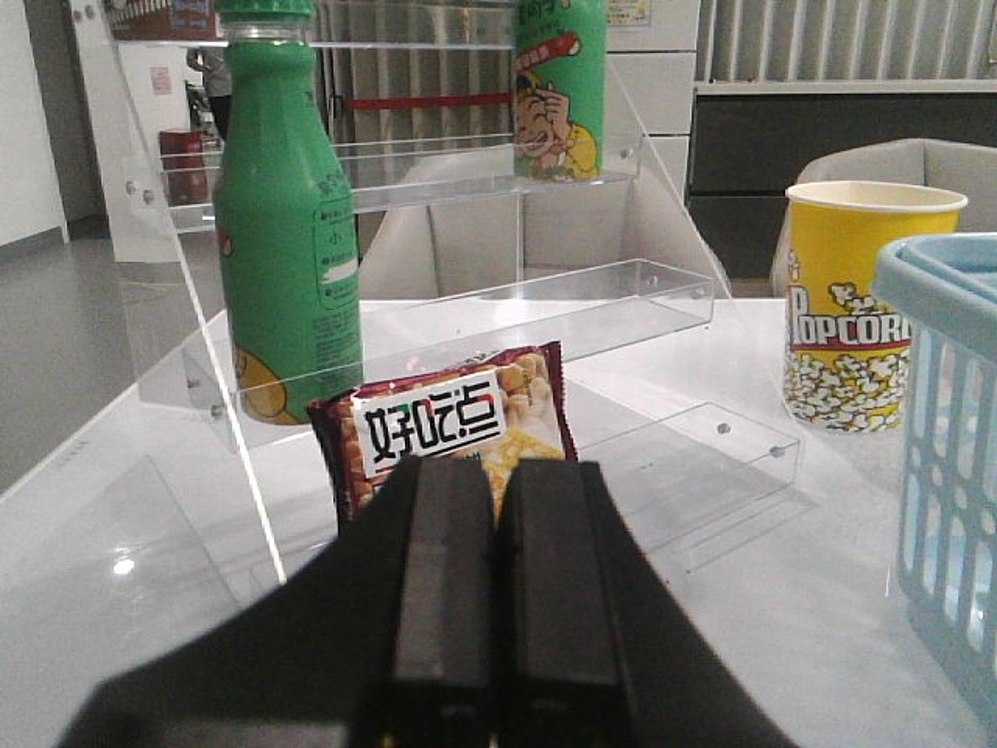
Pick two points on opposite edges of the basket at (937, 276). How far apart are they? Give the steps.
True size ≈ 20.2 cm
Edge pixels: (934, 236), (934, 655)
Apparent size = 655 − 236 = 419 px
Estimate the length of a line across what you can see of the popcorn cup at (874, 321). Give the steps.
True size ≈ 19.3 cm
Edge pixels: (873, 431), (877, 183)
Apparent size = √((877 − 873)² + (431 − 183)²) = 248 px
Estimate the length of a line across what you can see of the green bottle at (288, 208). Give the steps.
True size ≈ 6.4 cm
Edge pixels: (215, 216), (352, 202)
Apparent size = √((352 − 215)² + (216 − 202)²) = 138 px
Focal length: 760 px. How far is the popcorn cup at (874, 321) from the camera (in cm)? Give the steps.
Depth = focal length × true size / apparent size = 760 × 19.3 / 248 = 59.1 cm
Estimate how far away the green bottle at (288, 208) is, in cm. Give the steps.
Depth = focal length × true size / apparent size = 760 × 6.4 / 138 = 35.2 cm
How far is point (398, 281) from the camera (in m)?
1.075
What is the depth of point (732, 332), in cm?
82.1
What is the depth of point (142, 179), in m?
0.405
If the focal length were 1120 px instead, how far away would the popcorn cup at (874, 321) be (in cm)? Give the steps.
Depth = focal length × true size / apparent size = 1120 × 19.3 / 248 = 87.2 cm
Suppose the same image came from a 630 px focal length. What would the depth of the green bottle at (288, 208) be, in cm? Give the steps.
Depth = focal length × true size / apparent size = 630 × 6.4 / 138 = 29.2 cm
